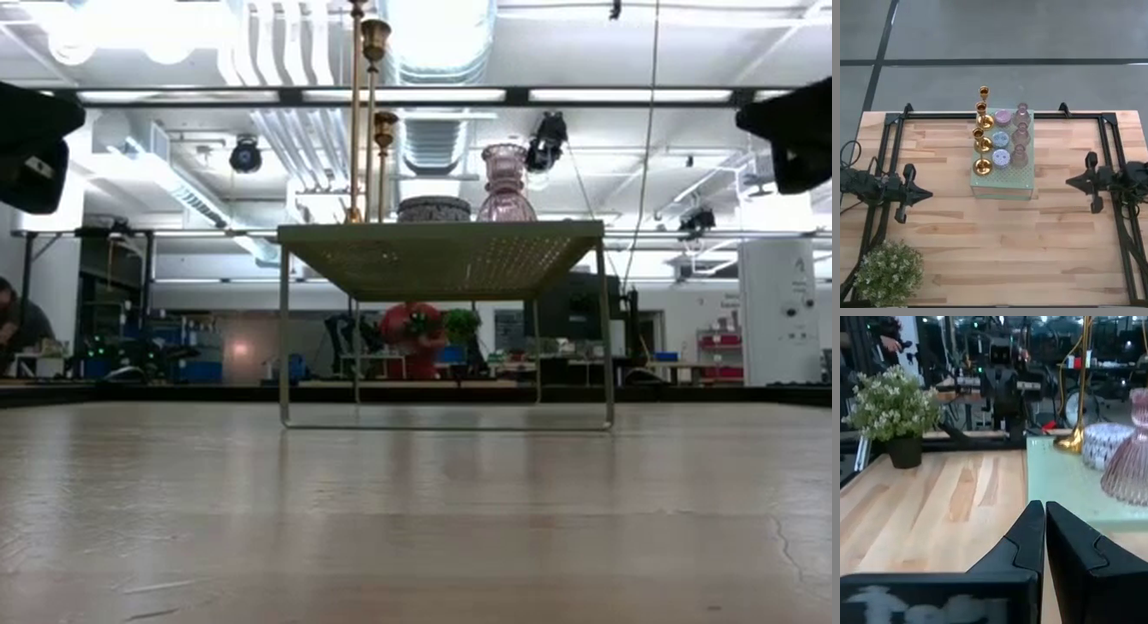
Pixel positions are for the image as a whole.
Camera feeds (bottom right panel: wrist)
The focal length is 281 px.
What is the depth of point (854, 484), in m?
0.581
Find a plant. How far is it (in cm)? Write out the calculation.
Pixel: (895, 405)
Edges: (869, 440), (919, 386)
Size in pixels = sqrt((919 - 869)^2 + (440 - 386)^2) = 74 px
Actual size: about 15.0 cm
Depth = focal length * actual size / size in pixels = 281 * 15.0 / 74 = 57.0 cm
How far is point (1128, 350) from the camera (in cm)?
452.4
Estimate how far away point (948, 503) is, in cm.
50.7
